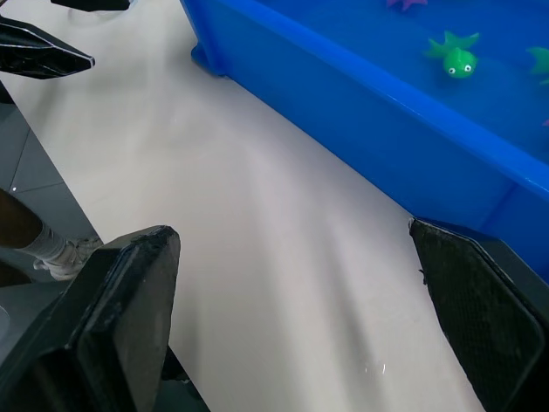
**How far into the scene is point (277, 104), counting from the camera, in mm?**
244 mm

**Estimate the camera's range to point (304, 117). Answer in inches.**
8.8 in

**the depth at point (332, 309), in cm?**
17.5 cm

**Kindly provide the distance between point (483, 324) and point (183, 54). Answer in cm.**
30.2 cm

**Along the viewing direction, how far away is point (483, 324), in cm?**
6.7 cm

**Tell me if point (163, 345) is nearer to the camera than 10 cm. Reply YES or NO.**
YES

